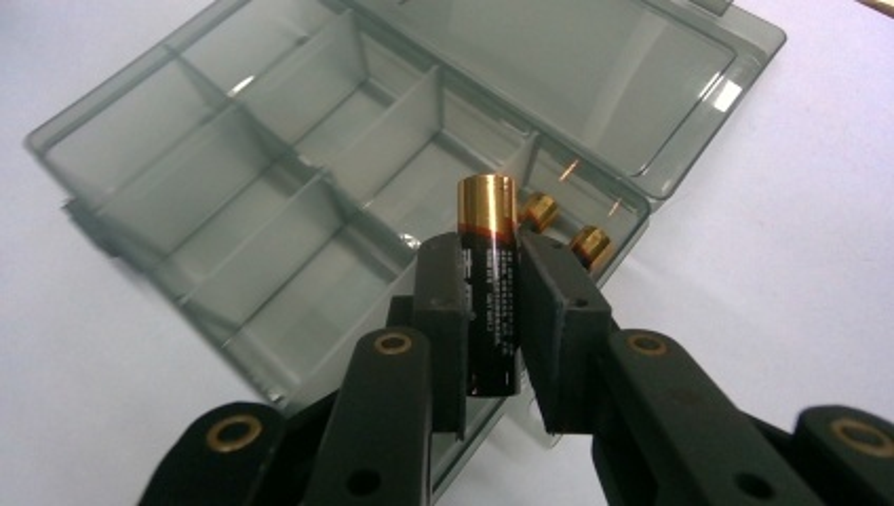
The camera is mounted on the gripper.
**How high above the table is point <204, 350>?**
0.0 inches

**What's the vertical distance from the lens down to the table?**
7.3 inches

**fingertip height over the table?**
3.0 inches

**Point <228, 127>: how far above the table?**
1.4 inches

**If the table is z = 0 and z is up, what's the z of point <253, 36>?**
0.8 inches

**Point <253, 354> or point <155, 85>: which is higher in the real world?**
Point <155, 85>

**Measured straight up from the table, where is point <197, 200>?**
0.6 inches

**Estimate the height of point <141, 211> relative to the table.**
1.2 inches

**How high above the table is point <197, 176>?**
1.0 inches

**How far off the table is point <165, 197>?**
1.1 inches

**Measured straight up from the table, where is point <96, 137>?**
1.3 inches

